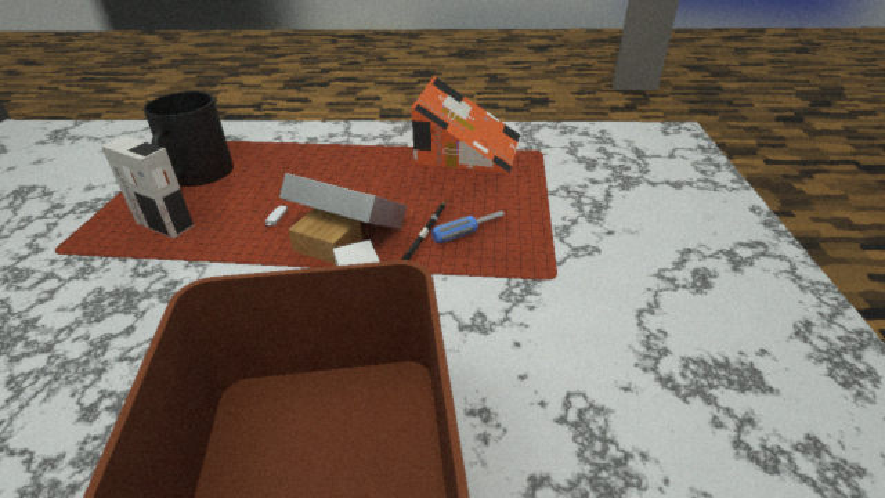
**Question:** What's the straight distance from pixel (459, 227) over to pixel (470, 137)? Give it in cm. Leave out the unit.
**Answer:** 19.5

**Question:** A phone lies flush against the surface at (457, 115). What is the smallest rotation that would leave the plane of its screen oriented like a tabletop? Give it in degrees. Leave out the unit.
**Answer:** 31

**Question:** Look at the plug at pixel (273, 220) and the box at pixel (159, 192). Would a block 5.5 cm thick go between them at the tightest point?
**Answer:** Yes

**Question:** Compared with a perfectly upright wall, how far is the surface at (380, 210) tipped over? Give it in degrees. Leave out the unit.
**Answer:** 0

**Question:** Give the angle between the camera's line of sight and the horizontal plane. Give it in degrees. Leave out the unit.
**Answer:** 37

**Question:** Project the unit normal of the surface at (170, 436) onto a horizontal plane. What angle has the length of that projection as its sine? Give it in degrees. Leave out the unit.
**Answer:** 90

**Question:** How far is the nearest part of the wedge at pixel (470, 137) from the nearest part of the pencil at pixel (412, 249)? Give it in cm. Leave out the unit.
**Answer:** 9.4

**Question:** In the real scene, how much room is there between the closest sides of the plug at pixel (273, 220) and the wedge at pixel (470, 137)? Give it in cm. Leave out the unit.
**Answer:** 19.8

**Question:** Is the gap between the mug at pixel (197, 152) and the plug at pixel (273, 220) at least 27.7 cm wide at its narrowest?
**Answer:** No

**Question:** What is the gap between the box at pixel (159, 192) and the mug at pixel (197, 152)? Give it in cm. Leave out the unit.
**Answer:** 2.7

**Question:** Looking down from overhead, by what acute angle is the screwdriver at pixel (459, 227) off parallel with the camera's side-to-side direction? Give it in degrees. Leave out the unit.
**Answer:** 30

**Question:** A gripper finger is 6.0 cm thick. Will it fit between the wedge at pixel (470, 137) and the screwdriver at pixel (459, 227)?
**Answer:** Yes

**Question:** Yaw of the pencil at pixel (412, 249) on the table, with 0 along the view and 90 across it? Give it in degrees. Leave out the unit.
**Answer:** 21

